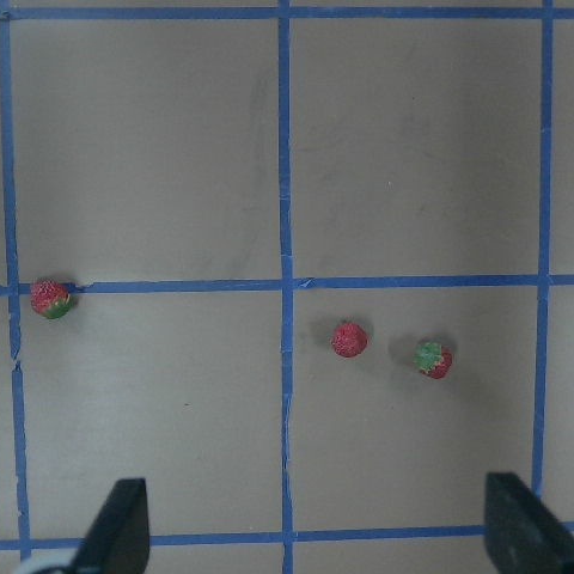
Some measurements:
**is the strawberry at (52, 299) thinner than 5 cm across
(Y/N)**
Y

